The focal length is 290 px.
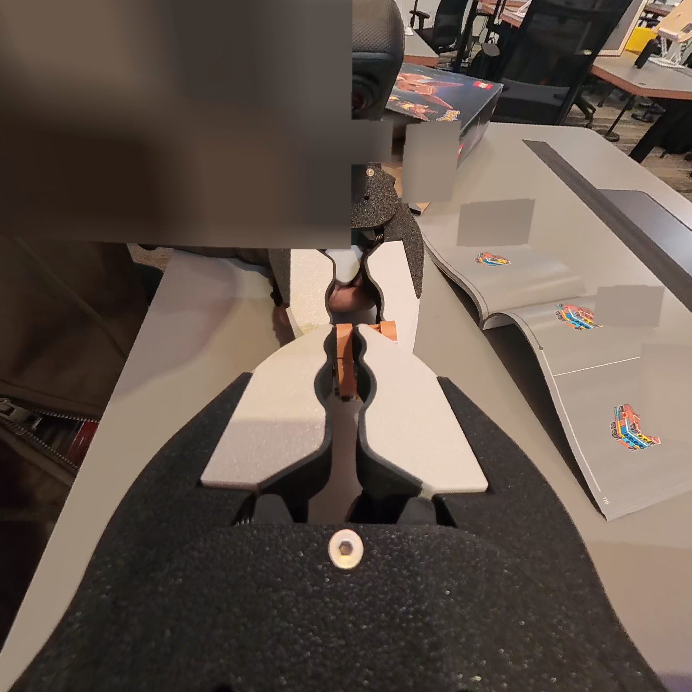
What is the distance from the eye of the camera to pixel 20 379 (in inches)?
7.48

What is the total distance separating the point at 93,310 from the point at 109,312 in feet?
0.057

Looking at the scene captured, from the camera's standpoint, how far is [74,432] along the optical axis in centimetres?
23.2

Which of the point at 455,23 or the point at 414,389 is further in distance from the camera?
the point at 455,23

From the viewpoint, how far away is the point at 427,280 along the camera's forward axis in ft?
1.055

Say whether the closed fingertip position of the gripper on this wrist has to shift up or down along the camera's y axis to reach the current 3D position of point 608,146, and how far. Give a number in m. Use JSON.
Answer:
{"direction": "up", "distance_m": 0.393}

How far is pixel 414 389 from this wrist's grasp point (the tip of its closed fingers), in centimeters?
6.2

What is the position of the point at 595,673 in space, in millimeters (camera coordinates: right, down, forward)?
(33, 43, 38)

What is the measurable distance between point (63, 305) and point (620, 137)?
4.714 metres

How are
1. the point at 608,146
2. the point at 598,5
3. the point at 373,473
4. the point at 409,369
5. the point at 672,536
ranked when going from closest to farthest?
the point at 373,473 → the point at 409,369 → the point at 672,536 → the point at 608,146 → the point at 598,5

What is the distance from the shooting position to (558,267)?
324mm

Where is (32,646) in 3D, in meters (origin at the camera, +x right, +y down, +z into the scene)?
(-0.156, 0.150, 0.145)

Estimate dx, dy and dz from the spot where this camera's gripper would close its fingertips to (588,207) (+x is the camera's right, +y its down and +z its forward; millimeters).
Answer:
(364, -199, 292)

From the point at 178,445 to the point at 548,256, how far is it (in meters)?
0.408

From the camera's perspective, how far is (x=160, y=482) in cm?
6.3

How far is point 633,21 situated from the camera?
5.284 ft

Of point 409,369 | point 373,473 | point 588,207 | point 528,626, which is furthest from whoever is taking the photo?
point 588,207

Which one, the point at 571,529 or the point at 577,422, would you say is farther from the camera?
the point at 577,422

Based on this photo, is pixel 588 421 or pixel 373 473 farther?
pixel 588 421

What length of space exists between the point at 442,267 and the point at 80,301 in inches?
13.12

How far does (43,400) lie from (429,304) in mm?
322

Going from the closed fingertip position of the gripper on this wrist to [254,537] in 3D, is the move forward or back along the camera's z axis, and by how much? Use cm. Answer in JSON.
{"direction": "back", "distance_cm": 9.3}

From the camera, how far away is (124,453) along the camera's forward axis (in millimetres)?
199

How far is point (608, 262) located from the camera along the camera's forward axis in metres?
0.361

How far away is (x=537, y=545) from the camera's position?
0.055 m

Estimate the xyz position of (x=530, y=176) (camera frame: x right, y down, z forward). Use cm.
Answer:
(30.6, -28.1, 48.2)

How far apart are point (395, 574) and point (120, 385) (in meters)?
0.257
